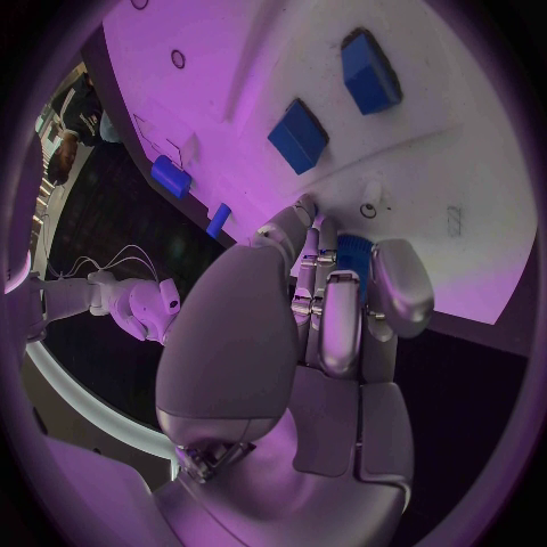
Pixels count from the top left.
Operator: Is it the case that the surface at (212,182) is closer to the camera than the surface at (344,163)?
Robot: No
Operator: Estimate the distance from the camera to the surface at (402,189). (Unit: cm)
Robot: 6.5cm
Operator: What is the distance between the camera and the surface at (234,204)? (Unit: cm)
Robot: 18.2cm
